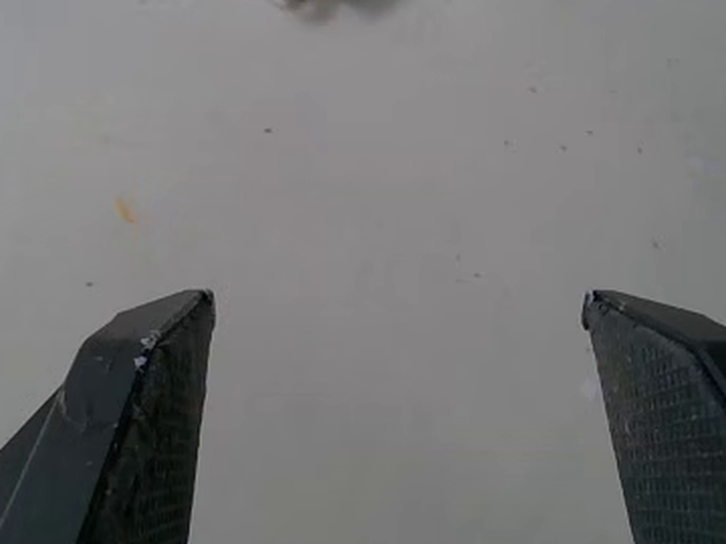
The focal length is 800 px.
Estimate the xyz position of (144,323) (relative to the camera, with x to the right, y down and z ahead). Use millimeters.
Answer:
(-23, 5, 84)

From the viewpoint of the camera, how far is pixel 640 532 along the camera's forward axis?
0.09 meters

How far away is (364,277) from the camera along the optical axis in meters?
0.19

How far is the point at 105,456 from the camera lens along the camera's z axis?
0.212ft

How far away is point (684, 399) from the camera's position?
0.255 feet

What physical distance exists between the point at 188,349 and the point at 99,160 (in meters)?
0.12

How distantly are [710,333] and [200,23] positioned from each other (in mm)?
181

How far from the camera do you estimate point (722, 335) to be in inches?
3.17

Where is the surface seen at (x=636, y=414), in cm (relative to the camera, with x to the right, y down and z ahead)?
(3.0, 1.6, 8.9)

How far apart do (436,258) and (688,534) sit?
0.13 m

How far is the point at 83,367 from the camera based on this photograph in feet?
0.24

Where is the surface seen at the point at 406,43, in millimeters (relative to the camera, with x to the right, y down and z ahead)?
(13, -70, 241)

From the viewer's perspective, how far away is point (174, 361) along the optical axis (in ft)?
0.27

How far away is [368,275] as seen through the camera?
193 millimetres

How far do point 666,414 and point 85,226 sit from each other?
0.463 feet

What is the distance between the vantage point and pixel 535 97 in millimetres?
244

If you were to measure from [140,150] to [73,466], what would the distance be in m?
0.14

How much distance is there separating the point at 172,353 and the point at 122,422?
0.01m
